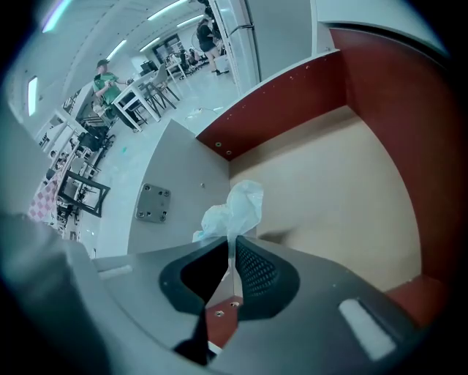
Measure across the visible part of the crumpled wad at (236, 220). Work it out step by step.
Actual span ≈ 4.1 cm
Endpoints: (217, 205), (248, 230)
Apparent span = √((248 - 217)² + (230 - 205)²) = 40 px
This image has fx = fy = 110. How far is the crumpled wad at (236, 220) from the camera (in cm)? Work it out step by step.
Depth = focal length · actual span / apparent span = 110 · 4.1 / 40 = 11.3 cm
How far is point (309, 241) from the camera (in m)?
0.110
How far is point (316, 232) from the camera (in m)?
0.108
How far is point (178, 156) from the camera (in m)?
0.153
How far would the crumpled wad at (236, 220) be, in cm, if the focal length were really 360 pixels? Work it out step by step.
Depth = focal length · actual span / apparent span = 360 · 4.1 / 40 = 36.9 cm
